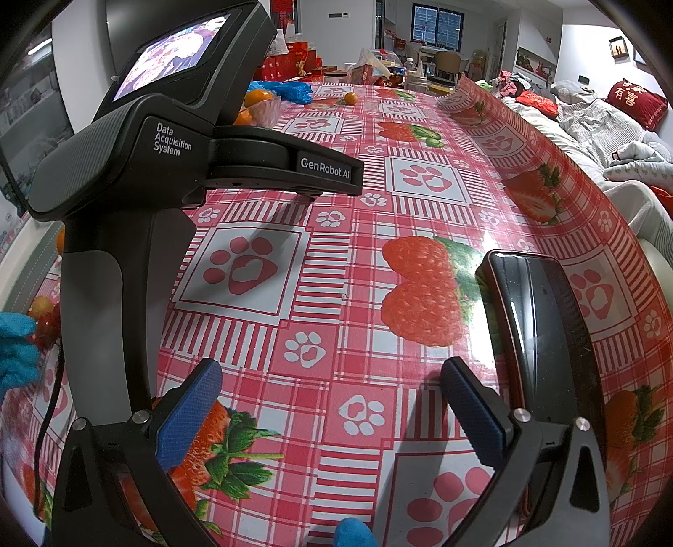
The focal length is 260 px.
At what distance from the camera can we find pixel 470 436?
0.071 m

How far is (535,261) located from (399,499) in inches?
6.47

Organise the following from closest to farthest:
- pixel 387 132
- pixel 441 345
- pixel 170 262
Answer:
1. pixel 170 262
2. pixel 441 345
3. pixel 387 132

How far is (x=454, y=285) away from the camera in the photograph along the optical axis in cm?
13.8

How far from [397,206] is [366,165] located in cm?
6.5

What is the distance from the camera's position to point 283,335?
0.123m

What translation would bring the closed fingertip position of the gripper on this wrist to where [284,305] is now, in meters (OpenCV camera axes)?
(-0.025, -0.027, 0.003)

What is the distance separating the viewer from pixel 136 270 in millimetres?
71

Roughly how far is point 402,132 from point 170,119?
30.8 cm

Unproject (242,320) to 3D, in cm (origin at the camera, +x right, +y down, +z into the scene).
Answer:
(-4.5, 1.7, 12.7)

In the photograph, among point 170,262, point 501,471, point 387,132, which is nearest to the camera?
point 501,471

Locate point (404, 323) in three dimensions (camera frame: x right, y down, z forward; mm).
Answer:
(38, 18, 125)

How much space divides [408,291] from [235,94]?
12.6 cm

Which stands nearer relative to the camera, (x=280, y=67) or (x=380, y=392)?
(x=380, y=392)

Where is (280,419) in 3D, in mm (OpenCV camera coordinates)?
(-21, 56, 99)

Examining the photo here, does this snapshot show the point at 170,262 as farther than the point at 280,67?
No

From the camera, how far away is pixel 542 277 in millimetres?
127

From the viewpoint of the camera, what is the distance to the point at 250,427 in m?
0.096

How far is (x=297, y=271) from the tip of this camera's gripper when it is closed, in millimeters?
53

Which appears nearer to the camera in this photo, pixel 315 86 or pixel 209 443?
pixel 209 443

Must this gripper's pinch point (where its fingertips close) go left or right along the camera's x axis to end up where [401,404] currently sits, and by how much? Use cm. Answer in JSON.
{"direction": "right", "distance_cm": 3.0}

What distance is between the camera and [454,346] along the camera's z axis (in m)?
0.117

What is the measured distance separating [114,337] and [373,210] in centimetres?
17.1

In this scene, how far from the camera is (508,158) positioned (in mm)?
230

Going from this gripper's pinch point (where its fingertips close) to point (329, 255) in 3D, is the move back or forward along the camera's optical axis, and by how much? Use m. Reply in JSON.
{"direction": "forward", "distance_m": 0.023}

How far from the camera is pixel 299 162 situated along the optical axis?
0.092m

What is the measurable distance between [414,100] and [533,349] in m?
0.503
